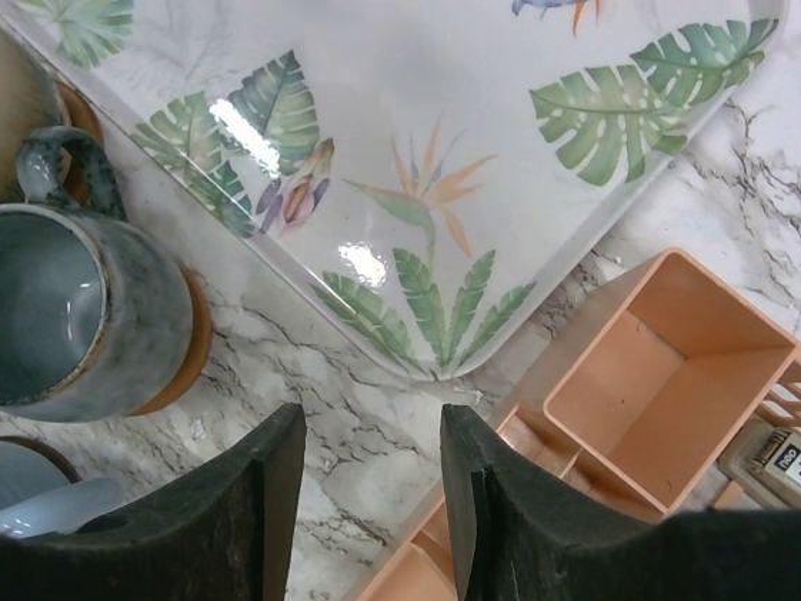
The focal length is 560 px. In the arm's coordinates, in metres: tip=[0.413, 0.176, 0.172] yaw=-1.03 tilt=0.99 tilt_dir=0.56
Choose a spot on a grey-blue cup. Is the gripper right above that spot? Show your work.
Grey-blue cup: at (67, 307)
Where the gripper would land: (387, 411)
Error right in the image ≈ -0.166 m
Error up in the image ≈ 0.054 m
Image right, in the arm's axes = (cos(yaw), sin(yaw)) = (cos(-1.03), sin(-1.03)) = (0.515, -0.857)
Image up, in the arm's axes = (-sin(yaw), cos(yaw)) = (0.857, 0.515)
Move = error right · image right + error up · image up = -0.166 · (0.515, -0.857) + 0.054 · (0.857, 0.515) = (-0.039, 0.170) m
Target = tip + move = (0.413, 0.176) + (-0.039, 0.170) = (0.374, 0.346) m
Length of the move = √((-0.039)² + 0.170²) = 0.174 m
Lined up (within 0.02 m)? 0.174 ≥ 0.02, so no
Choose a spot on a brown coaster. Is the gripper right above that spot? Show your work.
Brown coaster: at (200, 346)
Where the gripper would land: (387, 411)
Error right in the image ≈ -0.097 m
Error up in the image ≈ 0.034 m
Image right, in the arm's axes = (cos(yaw), sin(yaw)) = (cos(-1.03), sin(-1.03)) = (0.515, -0.857)
Image up, in the arm's axes = (-sin(yaw), cos(yaw)) = (0.857, 0.515)
Move = error right · image right + error up · image up = -0.097 · (0.515, -0.857) + 0.034 · (0.857, 0.515) = (-0.021, 0.101) m
Target = tip + move = (0.413, 0.176) + (-0.021, 0.101) = (0.392, 0.277) m
Length of the move = √((-0.021)² + 0.101²) = 0.103 m
Lined up (within 0.02 m)? 0.103 ≥ 0.02, so no
